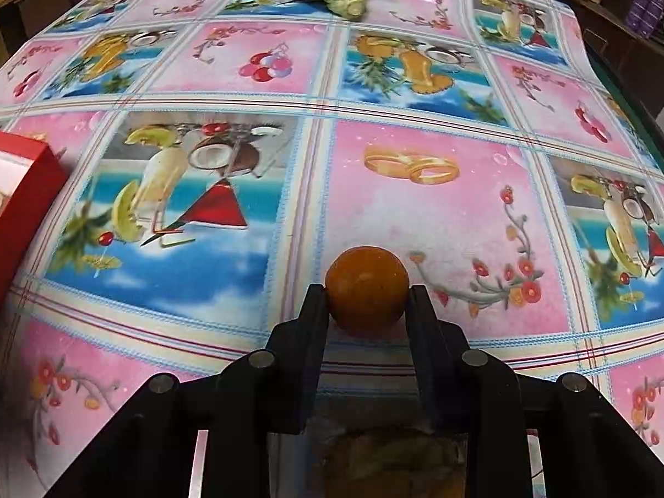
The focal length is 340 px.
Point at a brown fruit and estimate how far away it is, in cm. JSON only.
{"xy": [366, 284], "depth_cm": 11.3}
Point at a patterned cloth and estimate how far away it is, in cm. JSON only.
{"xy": [238, 137], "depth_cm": 18.0}
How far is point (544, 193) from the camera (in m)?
0.19
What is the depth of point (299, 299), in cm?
13.1
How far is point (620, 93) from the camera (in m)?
0.33
